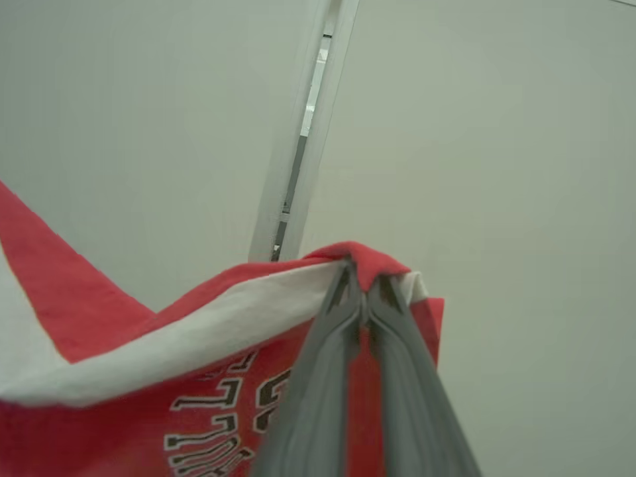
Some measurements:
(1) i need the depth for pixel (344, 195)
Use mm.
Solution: 577 millimeters
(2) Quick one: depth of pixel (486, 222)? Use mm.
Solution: 531 millimeters
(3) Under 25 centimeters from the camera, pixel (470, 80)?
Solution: no
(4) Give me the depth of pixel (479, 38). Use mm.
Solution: 543 millimeters
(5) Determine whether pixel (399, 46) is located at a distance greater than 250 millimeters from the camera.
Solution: yes
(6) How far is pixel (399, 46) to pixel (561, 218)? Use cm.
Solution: 41.2 centimeters
